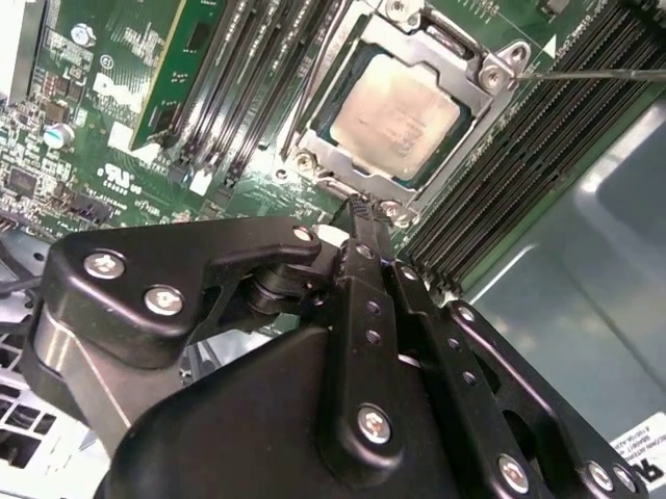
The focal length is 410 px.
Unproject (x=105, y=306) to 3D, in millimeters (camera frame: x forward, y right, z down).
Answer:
(63, -35, 9)

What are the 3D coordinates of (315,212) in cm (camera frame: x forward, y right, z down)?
(20.1, -0.7, -1.7)

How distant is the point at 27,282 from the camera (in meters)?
0.202

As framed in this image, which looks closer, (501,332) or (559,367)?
(559,367)

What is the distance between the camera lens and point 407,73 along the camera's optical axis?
0.524 feet

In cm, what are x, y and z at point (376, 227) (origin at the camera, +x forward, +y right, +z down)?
(15.0, 1.6, -0.7)

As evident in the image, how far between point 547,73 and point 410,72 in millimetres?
57

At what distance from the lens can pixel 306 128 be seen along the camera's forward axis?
17.4cm

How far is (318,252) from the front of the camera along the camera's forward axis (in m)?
0.119

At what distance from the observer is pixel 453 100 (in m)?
0.166

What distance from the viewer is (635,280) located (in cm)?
14.8

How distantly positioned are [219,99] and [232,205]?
0.165 ft

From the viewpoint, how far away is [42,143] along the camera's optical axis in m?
0.181

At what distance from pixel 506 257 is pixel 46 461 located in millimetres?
246

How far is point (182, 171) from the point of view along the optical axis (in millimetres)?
170

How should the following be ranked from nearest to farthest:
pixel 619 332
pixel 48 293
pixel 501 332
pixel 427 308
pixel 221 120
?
pixel 48 293 → pixel 427 308 → pixel 619 332 → pixel 221 120 → pixel 501 332

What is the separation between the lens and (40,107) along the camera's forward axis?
6.80 inches

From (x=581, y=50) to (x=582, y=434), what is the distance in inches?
5.65

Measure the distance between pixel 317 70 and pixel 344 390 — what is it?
13.5cm

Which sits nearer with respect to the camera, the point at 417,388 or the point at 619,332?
the point at 417,388

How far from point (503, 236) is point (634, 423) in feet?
0.325

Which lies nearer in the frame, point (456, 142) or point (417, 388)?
point (417, 388)

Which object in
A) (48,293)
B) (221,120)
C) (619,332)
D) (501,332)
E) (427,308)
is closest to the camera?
(48,293)
